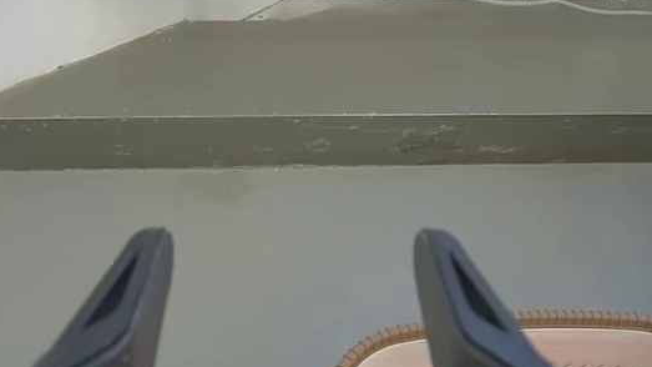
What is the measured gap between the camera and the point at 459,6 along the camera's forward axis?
96.6 cm

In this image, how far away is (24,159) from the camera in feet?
2.357

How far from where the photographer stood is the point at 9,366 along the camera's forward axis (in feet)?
1.729

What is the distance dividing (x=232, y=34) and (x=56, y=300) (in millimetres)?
456

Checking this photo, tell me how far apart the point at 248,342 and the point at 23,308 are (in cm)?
23.1

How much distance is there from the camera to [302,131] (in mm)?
732

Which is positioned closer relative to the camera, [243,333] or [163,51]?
[243,333]

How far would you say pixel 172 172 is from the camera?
0.740 m

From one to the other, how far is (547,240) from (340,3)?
0.490 meters

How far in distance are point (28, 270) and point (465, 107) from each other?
1.742 feet

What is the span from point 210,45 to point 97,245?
33.8 centimetres

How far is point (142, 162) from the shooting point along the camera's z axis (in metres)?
0.739

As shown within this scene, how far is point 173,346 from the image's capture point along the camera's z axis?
0.555 m

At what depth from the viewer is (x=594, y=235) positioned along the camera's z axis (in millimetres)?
699

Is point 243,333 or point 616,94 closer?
point 243,333

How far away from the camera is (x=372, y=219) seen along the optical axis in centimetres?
69.8

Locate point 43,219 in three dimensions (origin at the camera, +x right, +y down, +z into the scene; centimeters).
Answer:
(-32.4, 4.0, 66.8)

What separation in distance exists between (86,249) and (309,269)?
244 millimetres

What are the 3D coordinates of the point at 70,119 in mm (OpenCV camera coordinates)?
(-300, -76, 693)

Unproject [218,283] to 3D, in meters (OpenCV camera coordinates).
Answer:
(-0.111, 0.103, 0.615)
